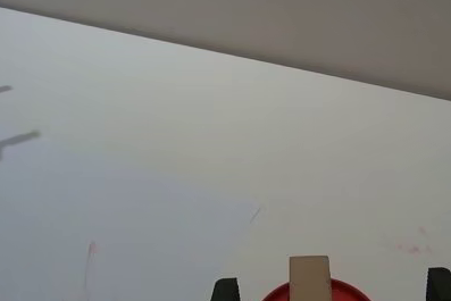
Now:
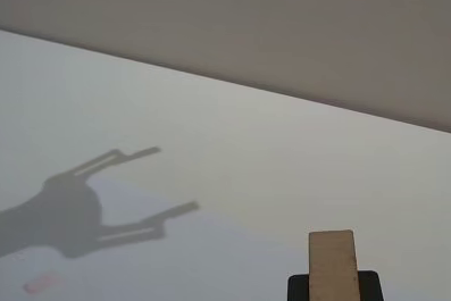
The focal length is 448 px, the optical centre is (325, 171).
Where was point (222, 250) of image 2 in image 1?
[56, 169]
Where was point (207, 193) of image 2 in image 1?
[50, 123]
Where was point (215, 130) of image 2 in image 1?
[70, 69]
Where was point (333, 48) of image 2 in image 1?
out of view
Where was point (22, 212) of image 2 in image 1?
out of view
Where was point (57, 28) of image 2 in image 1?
out of view
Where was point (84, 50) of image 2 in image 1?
out of view
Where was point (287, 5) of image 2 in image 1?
out of view
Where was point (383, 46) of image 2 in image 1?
out of view
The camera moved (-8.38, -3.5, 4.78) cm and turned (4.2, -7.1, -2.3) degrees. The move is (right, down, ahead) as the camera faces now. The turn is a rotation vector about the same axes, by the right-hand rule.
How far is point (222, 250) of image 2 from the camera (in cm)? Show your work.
Match in image 1: (56, 169)
Lens distortion: small
With the camera's turn undone = (56, 169) rotated by (-4.2, 7.1, 2.3) degrees = (126, 192)
Shift in x = 126 - 222 = -96 px
Pixels from centre = 126 - 325 = -199 px
Depth = (focal length * move right - pixels from centre * move ahead) / shift = (448 * (-8.38) - (-199) * 4.78) / (-96) = (-3754.24 - (-951.22)) / (-96) = -2803.02 / (-96) = 29.2 cm
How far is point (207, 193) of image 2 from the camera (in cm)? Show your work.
Match in image 1: (50, 123)
Lens distortion: small
With the camera's turn undone = (50, 123) rotated by (-4.2, 7.1, 2.3) degrees = (124, 149)
Shift in x = 124 - 207 = -83 px
Pixels from centre = 124 - 325 = -201 px
Depth = (focal length * move right - pixels from centre * move ahead) / shift = (448 * (-8.38) - (-201) * 4.78) / (-83) = (-3754.24 - (-960.78)) / (-83) = -2793.46 / (-83) = 33.7 cm
